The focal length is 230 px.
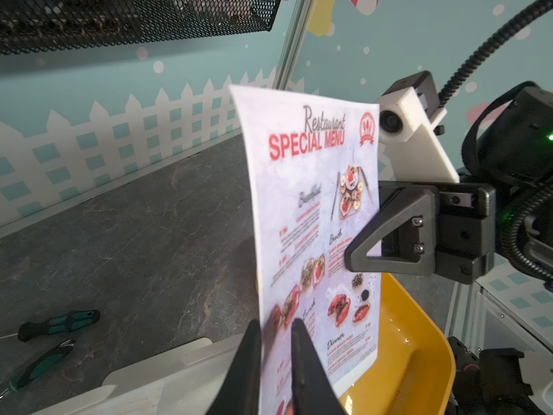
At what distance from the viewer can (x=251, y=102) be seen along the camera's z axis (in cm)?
7.6

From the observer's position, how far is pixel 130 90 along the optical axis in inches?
16.77

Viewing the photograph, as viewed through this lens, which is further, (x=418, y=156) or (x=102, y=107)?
(x=102, y=107)

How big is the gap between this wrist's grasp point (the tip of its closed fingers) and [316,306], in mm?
49

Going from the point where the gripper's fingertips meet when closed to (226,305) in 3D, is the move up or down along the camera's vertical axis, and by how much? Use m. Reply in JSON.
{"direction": "down", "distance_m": 0.118}

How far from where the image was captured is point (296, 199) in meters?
0.10

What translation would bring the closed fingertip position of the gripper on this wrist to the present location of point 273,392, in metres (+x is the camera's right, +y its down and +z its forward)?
(0.000, 0.028, 0.008)

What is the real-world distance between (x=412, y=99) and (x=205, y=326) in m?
0.41

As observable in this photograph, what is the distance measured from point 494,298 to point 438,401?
0.41m

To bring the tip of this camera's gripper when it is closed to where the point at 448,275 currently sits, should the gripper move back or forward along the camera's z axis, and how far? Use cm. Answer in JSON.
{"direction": "forward", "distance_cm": 7.9}

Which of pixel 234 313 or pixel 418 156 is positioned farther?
pixel 234 313

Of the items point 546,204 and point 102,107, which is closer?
point 546,204

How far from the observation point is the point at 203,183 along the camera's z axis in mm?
563

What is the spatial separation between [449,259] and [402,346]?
0.40m

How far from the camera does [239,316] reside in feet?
1.38

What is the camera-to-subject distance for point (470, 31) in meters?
0.44

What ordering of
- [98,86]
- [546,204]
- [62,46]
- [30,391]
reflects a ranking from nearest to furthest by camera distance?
[546,204] < [62,46] < [30,391] < [98,86]

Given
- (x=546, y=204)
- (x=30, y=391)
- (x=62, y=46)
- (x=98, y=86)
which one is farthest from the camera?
(x=98, y=86)

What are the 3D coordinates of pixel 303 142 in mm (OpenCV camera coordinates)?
(11, -26, 97)

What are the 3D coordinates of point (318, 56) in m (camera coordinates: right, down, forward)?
(0.117, -0.396, 0.640)

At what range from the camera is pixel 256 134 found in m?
0.08

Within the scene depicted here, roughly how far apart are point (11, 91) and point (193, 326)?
1.344 ft

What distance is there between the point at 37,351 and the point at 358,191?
0.46 meters

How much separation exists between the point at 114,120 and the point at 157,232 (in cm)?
21.6

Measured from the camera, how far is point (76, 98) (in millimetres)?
371

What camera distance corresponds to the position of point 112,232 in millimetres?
433

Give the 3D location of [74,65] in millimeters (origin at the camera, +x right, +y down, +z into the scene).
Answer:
(-306, -200, 342)
